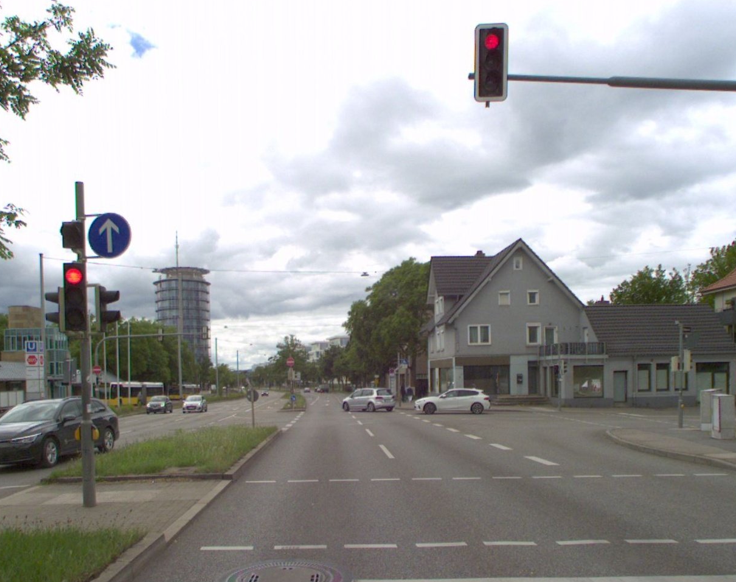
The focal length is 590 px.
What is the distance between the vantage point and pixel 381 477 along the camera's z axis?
9.77m

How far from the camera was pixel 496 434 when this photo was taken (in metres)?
18.6

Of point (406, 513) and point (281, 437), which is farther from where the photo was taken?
point (281, 437)

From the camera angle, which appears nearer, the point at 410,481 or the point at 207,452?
the point at 410,481

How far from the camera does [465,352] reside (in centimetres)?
4410

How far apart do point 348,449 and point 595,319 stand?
3348cm

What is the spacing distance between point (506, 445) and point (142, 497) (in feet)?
33.8

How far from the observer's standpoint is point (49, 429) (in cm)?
1185

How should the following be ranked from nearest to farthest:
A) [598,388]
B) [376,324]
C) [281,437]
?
[281,437] < [598,388] < [376,324]

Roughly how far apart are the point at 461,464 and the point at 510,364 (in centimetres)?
3401

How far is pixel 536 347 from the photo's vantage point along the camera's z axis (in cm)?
4456

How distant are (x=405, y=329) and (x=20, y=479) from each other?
49.4 meters

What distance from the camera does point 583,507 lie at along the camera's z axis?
7.33 meters

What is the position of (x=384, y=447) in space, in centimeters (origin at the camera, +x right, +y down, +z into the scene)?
(40, 394, 1463)

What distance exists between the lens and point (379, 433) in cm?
1943

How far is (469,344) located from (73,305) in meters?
38.7

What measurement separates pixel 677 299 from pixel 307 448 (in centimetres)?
4476

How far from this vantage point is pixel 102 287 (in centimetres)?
752

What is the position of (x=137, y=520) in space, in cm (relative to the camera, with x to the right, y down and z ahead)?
(-267, 260, 632)

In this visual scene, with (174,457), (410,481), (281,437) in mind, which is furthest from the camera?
(281,437)

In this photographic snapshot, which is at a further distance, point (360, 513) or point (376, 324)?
point (376, 324)

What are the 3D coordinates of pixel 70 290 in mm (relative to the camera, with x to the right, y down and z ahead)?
(-3887, 4, 7534)

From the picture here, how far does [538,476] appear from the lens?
9.95 metres
